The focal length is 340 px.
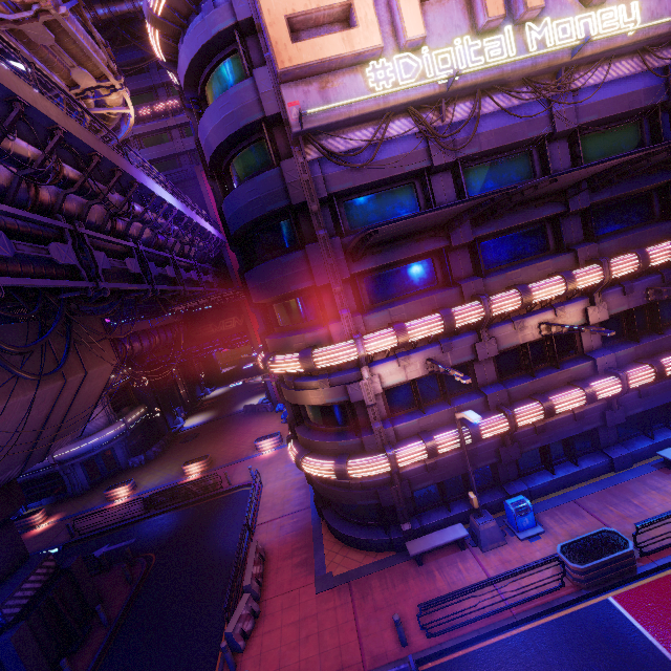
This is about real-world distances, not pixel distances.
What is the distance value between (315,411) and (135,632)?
39.5ft

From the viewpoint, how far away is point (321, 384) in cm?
1349

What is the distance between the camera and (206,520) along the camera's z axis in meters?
20.9

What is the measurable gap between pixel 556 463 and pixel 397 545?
815 cm

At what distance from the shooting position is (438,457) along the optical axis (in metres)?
14.1

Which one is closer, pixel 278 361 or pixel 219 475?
pixel 278 361

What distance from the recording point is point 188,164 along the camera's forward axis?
40438 millimetres

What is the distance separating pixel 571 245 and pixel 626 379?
19.2ft

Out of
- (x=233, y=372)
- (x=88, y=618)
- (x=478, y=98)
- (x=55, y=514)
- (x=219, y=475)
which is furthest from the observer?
(x=233, y=372)

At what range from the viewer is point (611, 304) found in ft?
46.2

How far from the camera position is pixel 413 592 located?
12.3 meters

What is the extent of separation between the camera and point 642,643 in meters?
9.27

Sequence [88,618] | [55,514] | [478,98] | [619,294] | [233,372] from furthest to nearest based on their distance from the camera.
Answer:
[233,372] → [55,514] → [88,618] → [619,294] → [478,98]

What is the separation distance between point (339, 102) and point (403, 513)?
15.6 m

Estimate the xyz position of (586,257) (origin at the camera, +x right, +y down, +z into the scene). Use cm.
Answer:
(1014, -316, 1355)

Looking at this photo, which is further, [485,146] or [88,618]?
[88,618]

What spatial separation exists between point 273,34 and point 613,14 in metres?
11.7

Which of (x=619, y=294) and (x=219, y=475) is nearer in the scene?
(x=619, y=294)

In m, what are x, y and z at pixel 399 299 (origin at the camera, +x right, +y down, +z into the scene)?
(2.61, -1.47, 13.59)

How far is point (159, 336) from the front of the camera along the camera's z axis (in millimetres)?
29297

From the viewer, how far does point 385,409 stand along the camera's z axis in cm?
1399

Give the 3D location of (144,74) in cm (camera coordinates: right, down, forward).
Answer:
(-2190, -2982, 3841)

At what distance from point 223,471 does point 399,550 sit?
16.8m
